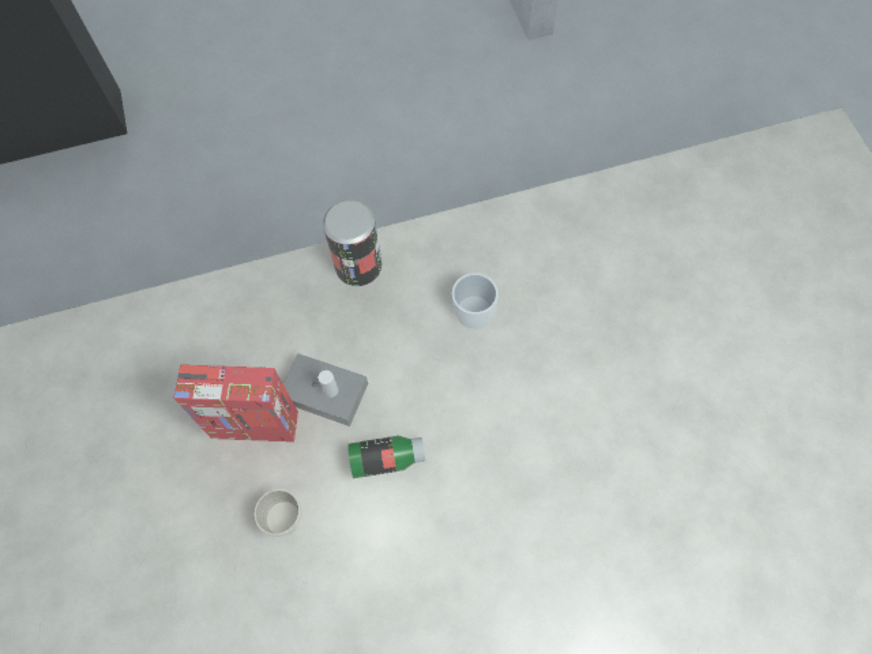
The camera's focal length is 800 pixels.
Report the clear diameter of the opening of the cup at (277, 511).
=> 2 inches
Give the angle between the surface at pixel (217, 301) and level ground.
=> 0 deg
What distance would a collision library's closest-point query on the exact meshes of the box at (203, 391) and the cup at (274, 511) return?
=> 3 inches
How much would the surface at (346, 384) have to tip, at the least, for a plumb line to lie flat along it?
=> 90 deg
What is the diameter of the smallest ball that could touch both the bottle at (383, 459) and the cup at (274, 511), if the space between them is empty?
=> 3 inches
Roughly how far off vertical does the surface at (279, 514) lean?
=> 90 deg
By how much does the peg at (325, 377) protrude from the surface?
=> 2 inches
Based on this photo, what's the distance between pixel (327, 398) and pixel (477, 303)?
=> 10 inches
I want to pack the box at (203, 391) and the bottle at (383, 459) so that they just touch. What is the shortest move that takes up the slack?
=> 3 inches
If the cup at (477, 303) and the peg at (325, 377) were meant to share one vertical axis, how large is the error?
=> 9 inches
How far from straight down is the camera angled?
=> 25 deg
